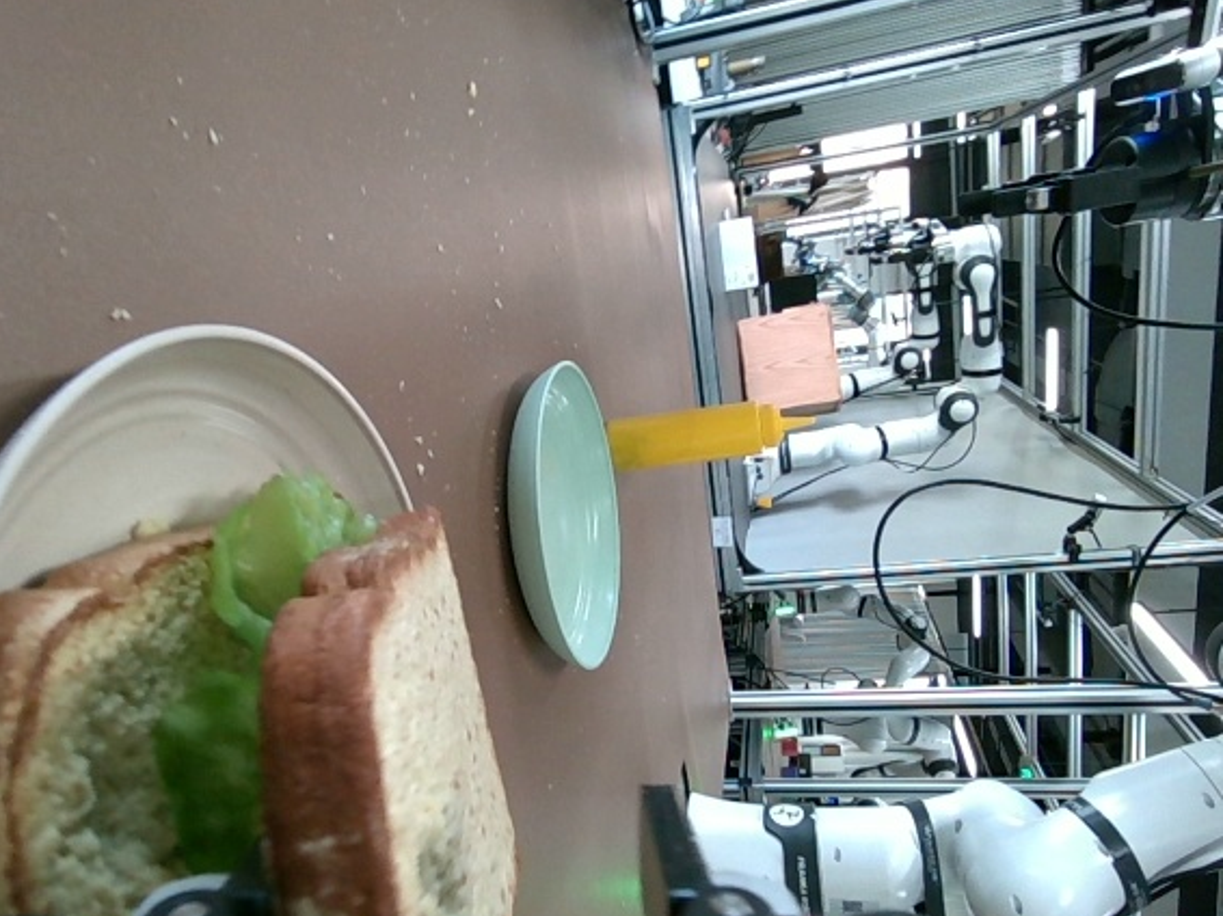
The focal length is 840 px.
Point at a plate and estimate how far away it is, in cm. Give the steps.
Location: (562, 493)
Edge pixels: (549, 367), (576, 662)
Size in the image = sqrt((576 - 549)^2 + (662 - 367)^2) = 296 px
Real size: about 18.6 cm
Distance from the camera = focal length * real size / size in the image = 840 * 18.6 / 296 = 52.8 cm
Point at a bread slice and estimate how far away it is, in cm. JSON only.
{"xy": [385, 802], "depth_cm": 11.3}
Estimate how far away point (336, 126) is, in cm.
32.7
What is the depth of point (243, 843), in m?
0.192
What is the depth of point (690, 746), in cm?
109.7
